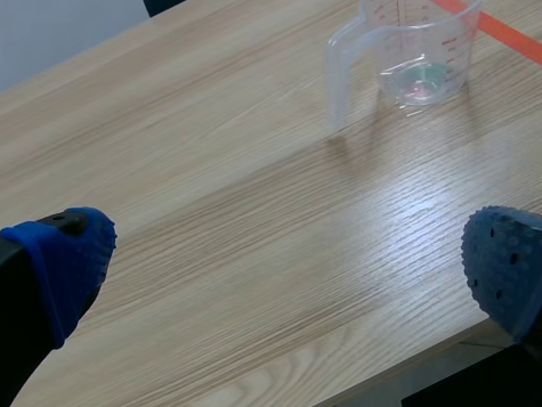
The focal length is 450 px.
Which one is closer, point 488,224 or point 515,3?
point 488,224

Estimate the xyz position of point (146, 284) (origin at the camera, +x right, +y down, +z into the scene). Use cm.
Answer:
(-10.0, 6.5, 35.6)

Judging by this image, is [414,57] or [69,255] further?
[414,57]

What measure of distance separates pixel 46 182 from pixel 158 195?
15.1cm

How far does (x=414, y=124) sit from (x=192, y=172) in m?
0.203

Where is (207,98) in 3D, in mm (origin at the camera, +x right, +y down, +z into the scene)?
(-70, -115, 489)

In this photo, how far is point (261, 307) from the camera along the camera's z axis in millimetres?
317

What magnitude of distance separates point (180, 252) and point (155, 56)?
0.322 m

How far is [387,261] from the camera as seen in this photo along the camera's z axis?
0.312 metres

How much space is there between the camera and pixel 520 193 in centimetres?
31.7

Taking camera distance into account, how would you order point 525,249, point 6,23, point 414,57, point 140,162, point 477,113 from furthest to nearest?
1. point 6,23
2. point 140,162
3. point 477,113
4. point 414,57
5. point 525,249

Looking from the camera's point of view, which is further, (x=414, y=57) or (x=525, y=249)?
(x=414, y=57)

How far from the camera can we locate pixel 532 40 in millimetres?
406

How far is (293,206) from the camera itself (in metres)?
0.365

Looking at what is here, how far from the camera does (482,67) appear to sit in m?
0.403

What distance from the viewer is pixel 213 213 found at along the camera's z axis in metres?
0.383

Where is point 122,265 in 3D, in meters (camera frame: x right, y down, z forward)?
(-0.126, 0.052, 0.375)

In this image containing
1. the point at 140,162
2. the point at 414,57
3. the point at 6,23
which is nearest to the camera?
the point at 414,57

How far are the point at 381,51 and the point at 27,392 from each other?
14.78 inches

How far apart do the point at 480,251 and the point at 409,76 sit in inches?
11.54

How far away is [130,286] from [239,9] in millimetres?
407

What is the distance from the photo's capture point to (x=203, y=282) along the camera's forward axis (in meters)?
0.343

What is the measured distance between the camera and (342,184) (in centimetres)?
36.5
